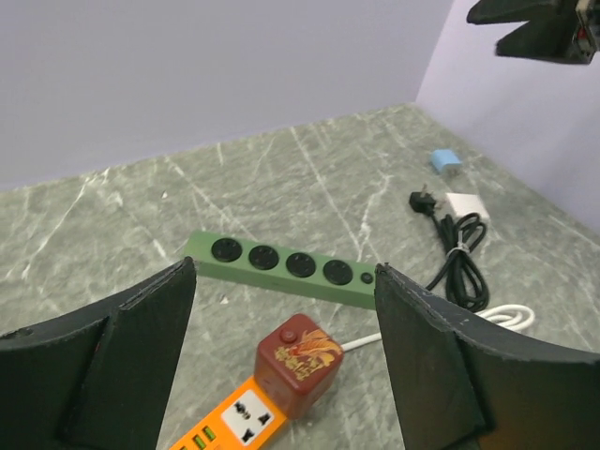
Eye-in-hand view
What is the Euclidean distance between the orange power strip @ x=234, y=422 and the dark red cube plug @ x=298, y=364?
8.0 cm.
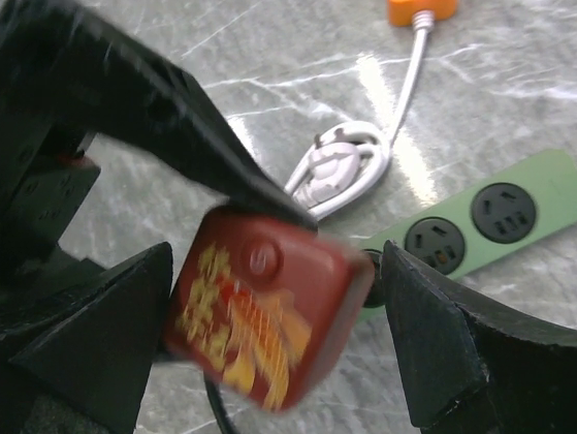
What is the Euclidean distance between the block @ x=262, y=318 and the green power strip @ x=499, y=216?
17.8 cm.
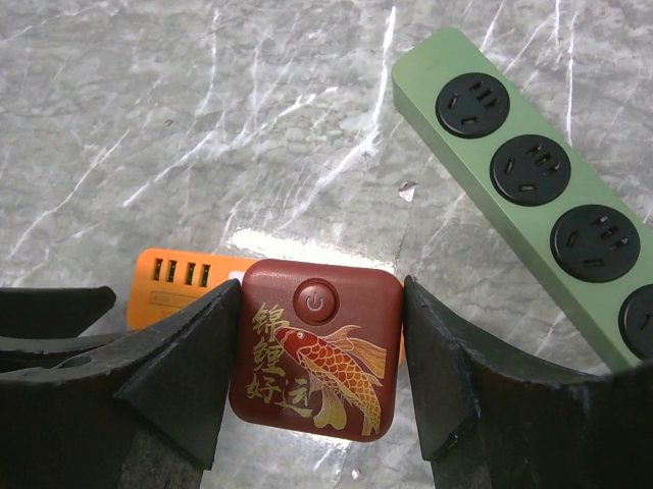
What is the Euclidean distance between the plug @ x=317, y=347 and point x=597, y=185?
15.5 cm.
